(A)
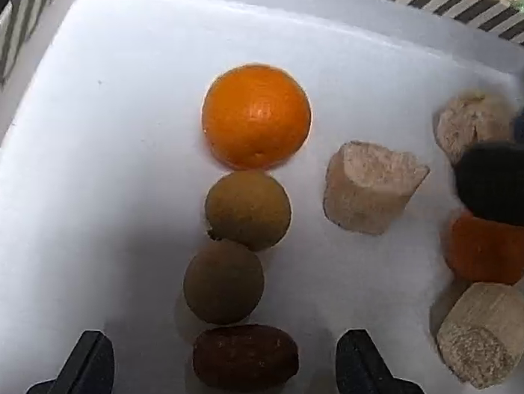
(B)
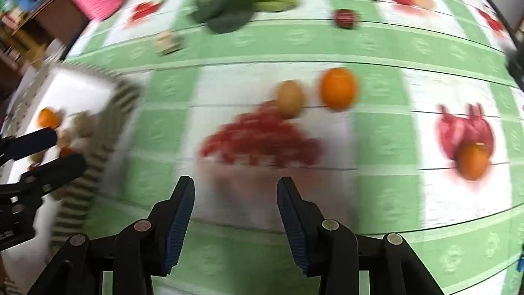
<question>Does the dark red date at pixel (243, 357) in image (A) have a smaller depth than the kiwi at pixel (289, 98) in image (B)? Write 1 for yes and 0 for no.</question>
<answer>1</answer>
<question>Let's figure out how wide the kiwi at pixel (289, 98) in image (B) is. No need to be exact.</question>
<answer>23 mm</answer>
